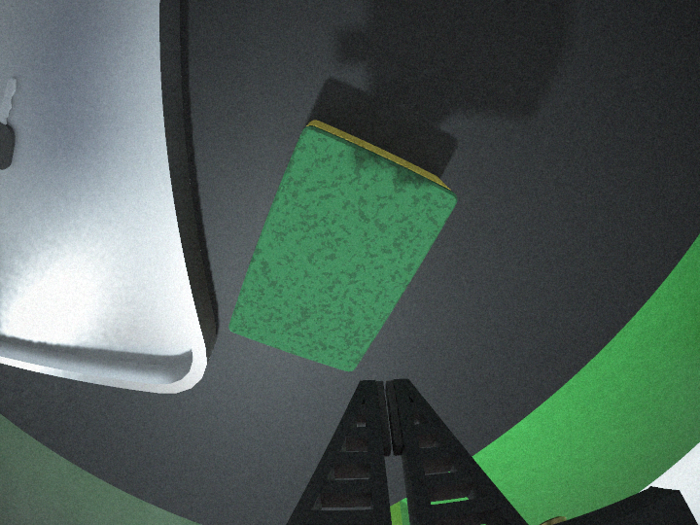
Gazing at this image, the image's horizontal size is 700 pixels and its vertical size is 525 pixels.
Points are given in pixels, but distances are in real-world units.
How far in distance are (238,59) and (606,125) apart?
0.597 feet

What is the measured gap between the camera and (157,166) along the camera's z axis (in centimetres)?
13.3

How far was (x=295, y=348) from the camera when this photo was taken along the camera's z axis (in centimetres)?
16.4

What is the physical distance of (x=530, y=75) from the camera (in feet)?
0.450

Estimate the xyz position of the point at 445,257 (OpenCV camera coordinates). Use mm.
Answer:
(48, -3, 179)

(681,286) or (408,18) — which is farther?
(681,286)

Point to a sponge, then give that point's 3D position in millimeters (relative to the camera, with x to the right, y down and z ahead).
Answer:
(338, 247), at (-4, -6, 141)

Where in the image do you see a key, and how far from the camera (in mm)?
[6,128], 128 mm

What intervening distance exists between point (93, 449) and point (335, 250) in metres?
0.344

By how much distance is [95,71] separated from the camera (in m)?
0.125

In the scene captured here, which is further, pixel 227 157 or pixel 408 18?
pixel 227 157

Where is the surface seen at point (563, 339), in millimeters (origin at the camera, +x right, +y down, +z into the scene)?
(143, 52, 210)

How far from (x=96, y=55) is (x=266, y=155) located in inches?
3.98

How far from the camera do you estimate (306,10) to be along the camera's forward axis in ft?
0.408

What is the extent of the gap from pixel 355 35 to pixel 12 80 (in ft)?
0.607

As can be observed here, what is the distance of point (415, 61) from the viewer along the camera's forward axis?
0.136 m

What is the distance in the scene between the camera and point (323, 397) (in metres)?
0.223

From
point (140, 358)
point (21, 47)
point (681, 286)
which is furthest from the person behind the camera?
point (681, 286)

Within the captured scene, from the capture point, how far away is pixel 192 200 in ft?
0.526
